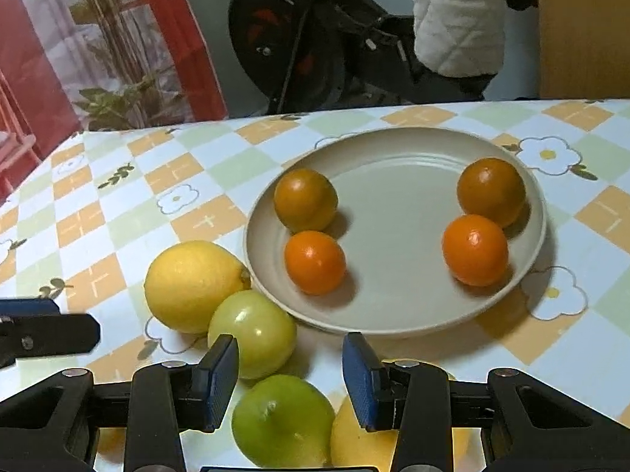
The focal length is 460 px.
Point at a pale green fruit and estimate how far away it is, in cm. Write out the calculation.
Location: (253, 334)
Endpoints: (223, 302), (282, 367)
Apparent size = sqrt((282 - 223)^2 + (367 - 302)^2) = 88 px
Real size: about 4.6 cm
Depth = focal length * real size / apparent size = 460 * 4.6 / 88 = 24.0 cm
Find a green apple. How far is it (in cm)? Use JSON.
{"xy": [283, 421], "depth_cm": 18.1}
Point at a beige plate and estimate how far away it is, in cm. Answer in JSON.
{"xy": [392, 311], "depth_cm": 25.0}
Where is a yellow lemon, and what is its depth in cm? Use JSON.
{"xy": [195, 287], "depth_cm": 25.0}
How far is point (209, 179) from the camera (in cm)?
42.0
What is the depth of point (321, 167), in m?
0.352
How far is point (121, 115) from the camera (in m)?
1.022
